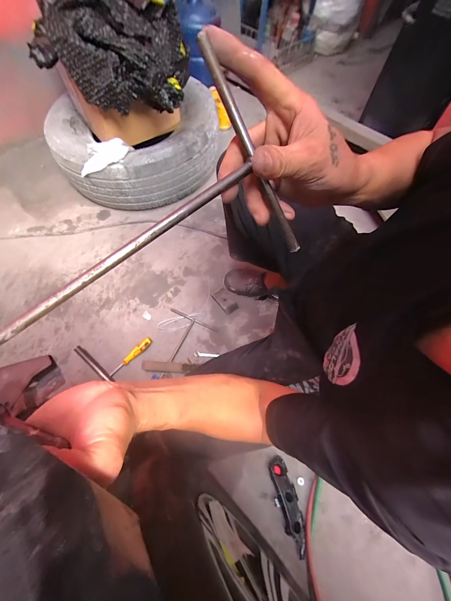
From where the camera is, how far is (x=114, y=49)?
0.716m

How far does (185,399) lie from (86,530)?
6.57 inches

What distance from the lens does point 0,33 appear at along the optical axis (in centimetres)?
123.3

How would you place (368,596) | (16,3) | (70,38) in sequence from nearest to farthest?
1. (368,596)
2. (70,38)
3. (16,3)

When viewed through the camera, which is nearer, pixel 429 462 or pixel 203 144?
pixel 429 462

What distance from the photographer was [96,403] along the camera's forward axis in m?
0.208

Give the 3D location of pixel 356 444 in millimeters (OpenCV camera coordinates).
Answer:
(126, 139, 242)

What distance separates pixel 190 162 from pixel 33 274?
0.734 m

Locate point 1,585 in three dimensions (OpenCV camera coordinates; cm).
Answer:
(-7.2, 9.2, 8.1)

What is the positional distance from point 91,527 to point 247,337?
73.4 centimetres

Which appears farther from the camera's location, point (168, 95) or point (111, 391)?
point (168, 95)

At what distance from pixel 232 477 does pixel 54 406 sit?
2.013 ft

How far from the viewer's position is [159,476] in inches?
13.20

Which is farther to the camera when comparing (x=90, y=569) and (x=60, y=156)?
(x=60, y=156)

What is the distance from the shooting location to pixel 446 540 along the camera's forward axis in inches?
7.34

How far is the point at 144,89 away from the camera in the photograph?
75.9 centimetres

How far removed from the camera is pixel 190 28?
1.167m

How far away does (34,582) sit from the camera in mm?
86

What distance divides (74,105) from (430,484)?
1485 mm

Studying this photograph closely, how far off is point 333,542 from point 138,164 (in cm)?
127.8

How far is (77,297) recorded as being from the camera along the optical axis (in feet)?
2.903

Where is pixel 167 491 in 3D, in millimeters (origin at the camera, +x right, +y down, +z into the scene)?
(-72, 239, 313)

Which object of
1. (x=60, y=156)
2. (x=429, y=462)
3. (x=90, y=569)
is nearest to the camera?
(x=90, y=569)
